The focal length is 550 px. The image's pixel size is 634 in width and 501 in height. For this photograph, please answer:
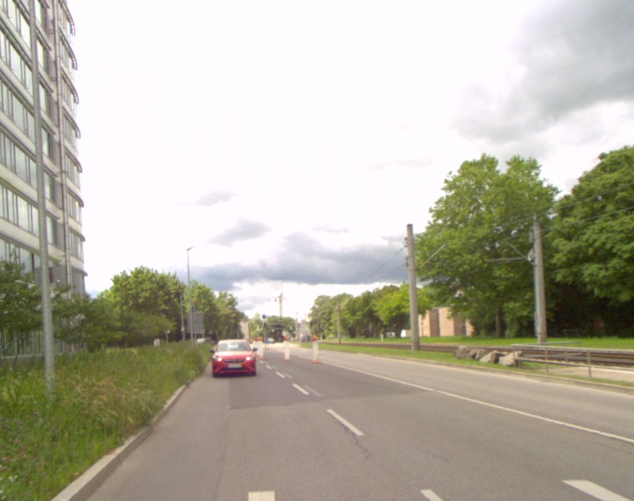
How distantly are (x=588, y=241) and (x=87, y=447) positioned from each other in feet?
138

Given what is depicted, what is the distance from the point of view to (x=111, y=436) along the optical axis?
7125 millimetres

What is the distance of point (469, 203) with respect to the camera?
5521 centimetres

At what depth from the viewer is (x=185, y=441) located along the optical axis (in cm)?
853

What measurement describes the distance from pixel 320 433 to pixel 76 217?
4297cm

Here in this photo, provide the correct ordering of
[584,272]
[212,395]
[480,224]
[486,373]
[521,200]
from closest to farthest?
[212,395] → [486,373] → [584,272] → [521,200] → [480,224]

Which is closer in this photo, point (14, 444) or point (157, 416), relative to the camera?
point (14, 444)

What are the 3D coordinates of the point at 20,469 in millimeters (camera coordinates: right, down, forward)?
(-2961, 2149, 4944)

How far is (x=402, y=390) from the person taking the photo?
53.2ft

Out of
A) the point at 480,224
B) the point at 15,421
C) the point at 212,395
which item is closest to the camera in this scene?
the point at 15,421

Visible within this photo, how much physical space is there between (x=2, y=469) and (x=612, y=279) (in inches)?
1736

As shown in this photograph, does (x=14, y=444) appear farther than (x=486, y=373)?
No

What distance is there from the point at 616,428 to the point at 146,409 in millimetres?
7739

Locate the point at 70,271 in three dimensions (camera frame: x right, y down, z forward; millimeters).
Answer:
(-19458, 1667, 41670)

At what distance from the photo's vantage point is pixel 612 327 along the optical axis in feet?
164

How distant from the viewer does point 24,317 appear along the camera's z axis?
14.0 m

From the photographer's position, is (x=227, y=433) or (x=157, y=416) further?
(x=157, y=416)

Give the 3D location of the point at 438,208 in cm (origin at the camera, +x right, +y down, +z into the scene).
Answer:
(1187, -382, 5891)

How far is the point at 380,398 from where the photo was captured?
1419 cm

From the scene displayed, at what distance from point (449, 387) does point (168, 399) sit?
8756 millimetres

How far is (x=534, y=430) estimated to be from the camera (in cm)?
934

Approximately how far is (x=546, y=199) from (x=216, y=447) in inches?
1891

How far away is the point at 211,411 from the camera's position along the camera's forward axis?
12.0 m
